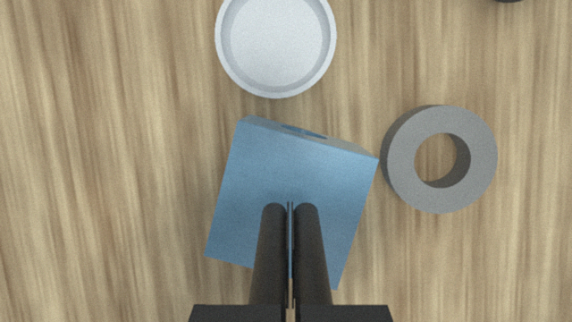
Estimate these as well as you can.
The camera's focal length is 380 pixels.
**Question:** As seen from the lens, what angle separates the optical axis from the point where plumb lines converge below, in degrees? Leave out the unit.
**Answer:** 10

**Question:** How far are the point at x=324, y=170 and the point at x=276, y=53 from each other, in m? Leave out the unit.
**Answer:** 0.08

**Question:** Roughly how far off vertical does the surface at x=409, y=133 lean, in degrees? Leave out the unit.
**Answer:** 90

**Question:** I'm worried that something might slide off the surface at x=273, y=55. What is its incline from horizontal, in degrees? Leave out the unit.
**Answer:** 0

